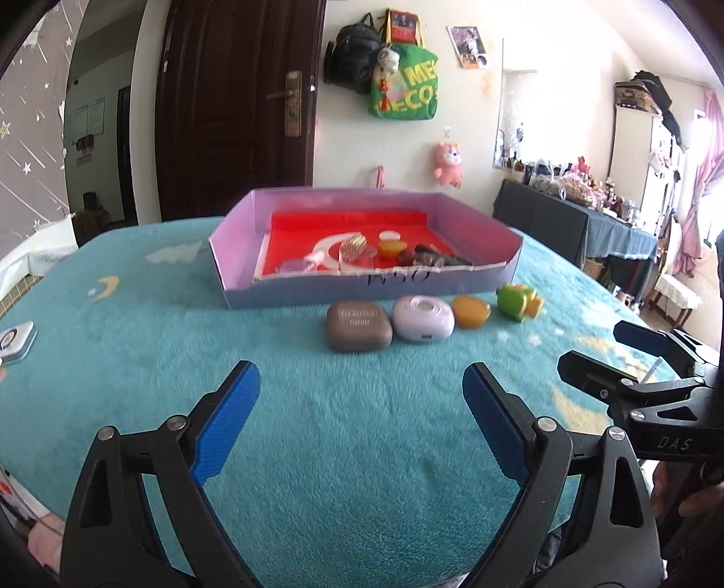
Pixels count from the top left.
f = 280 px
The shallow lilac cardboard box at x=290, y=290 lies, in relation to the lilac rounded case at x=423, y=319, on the left side of it in the image.
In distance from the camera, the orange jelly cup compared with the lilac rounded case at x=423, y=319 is farther.
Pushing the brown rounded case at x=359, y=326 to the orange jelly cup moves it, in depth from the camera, farther
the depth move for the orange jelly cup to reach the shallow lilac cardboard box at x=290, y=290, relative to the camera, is closer
